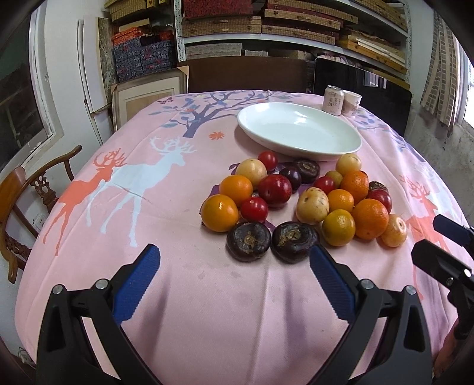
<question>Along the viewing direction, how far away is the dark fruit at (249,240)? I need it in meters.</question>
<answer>Roughly 0.163m from the viewpoint.</answer>
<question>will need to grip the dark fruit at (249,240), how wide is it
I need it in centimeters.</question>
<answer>roughly 4.1cm</answer>
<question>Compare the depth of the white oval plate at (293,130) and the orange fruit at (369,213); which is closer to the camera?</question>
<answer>Pretty sure it's the orange fruit.</answer>
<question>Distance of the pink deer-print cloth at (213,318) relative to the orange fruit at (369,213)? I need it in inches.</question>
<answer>7.2in</answer>
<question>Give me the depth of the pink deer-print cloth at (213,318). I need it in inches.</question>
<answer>Roughly 4.9in from the viewpoint.</answer>
